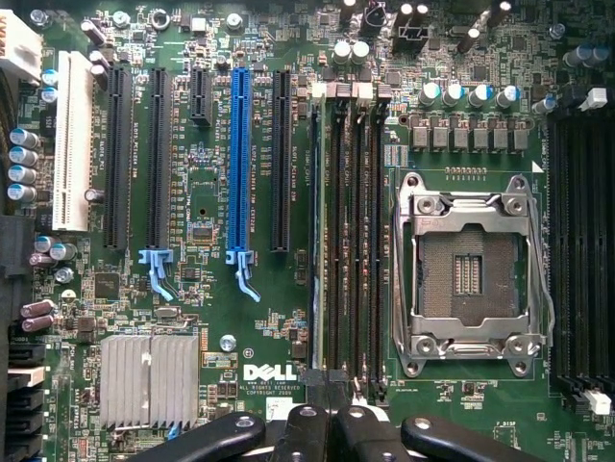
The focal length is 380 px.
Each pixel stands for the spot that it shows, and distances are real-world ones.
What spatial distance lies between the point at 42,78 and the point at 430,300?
0.758 feet

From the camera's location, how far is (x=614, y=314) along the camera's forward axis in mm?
195

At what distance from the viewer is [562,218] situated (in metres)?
0.197

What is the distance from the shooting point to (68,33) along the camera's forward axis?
0.645ft

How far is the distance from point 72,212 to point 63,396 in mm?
93

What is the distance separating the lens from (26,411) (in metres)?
0.183

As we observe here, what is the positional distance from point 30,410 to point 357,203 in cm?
19.1

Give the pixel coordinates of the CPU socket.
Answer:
[468, 270]

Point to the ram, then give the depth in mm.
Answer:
[315,232], 191 mm

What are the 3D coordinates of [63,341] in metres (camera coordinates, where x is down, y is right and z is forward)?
(0.054, -0.124, 0.190)

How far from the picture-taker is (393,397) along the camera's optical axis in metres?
0.193

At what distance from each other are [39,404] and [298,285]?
14.2 cm

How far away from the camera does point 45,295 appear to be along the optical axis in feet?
0.627

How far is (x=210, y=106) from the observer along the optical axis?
0.195m

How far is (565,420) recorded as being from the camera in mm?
195

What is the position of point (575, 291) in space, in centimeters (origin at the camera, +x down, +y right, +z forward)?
(2.9, 14.0, 19.4)
